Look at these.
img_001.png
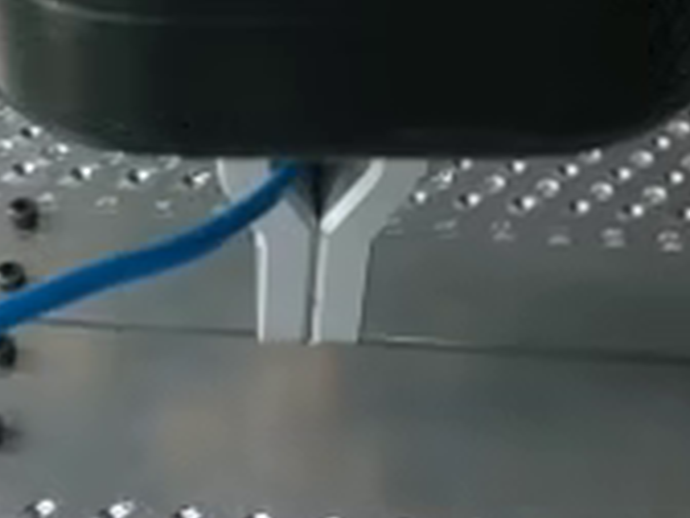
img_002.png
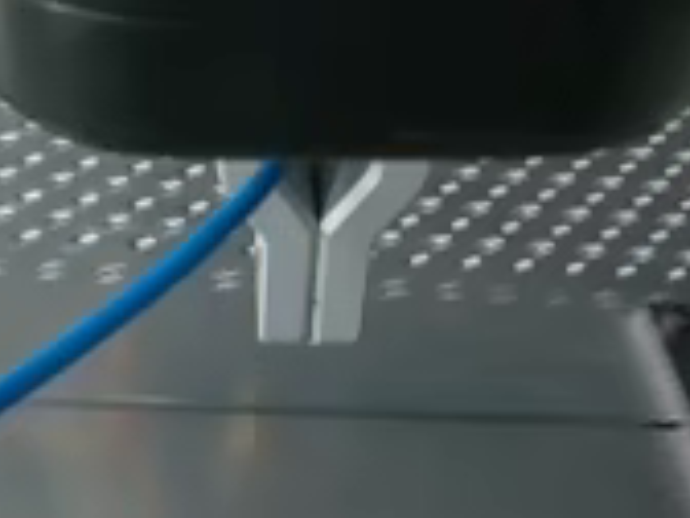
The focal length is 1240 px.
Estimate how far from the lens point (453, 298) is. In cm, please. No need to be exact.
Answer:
44 cm.
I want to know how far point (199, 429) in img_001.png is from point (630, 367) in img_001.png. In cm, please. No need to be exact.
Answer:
14 cm.
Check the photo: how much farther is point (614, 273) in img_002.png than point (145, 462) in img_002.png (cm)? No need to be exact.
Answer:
11 cm.
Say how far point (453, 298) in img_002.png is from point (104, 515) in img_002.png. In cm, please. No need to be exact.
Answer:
15 cm.
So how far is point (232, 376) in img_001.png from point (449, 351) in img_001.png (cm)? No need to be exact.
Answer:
7 cm.
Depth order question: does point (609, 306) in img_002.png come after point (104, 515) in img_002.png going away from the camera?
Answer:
Yep.
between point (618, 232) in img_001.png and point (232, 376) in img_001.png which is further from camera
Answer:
Point (618, 232) in img_001.png.
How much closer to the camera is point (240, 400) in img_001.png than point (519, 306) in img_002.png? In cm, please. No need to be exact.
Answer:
8 cm.
